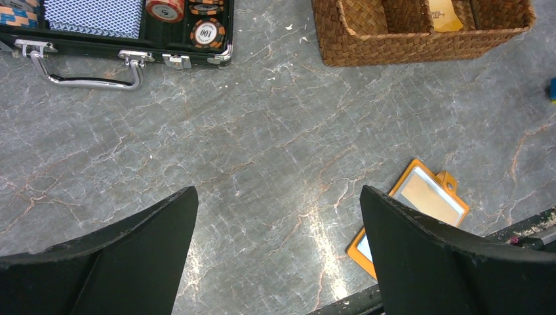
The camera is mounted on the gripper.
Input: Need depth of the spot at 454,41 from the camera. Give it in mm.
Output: 350 mm.
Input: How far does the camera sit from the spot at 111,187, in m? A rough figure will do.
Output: 0.31 m.
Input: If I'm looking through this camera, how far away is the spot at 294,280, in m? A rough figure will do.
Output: 0.34 m.
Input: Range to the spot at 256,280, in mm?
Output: 327 mm.
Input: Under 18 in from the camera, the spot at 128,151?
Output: Yes.
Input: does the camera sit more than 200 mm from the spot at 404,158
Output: Yes.
